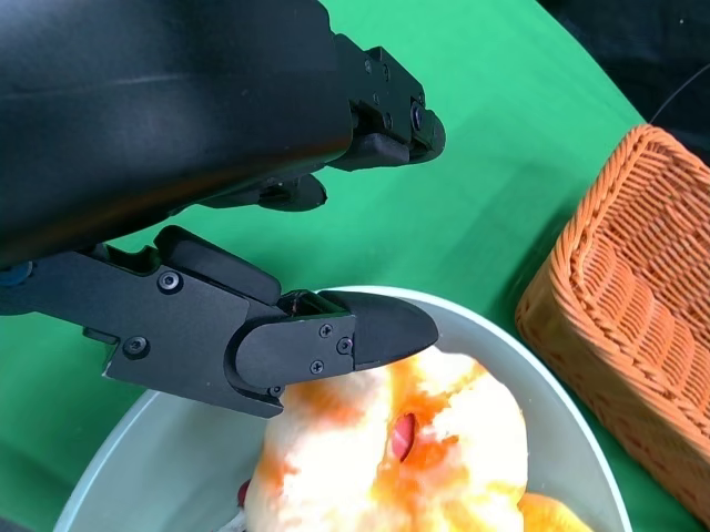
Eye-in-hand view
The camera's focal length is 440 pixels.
**I'd like the distance from the camera to the spot at pixel (392, 254). Use cm.**
29cm

**I'd like the distance from the camera to the spot at pixel (296, 265). Use cm.**
26cm

**I'd like the distance from the camera to the round bread @ (432, 466). Use cm.**
15cm

**I'd like the distance from the camera to the spot at pixel (210, 366). Use cm.**
10cm

**I'd like the distance from the camera to the spot at pixel (582, 130). Use cm.**
41cm

**I'd like the distance from the camera to the spot at pixel (531, 343). Use cm.**
29cm

**quick check: the spot at pixel (486, 188) or the spot at pixel (78, 307) closer to cam?**
the spot at pixel (78, 307)

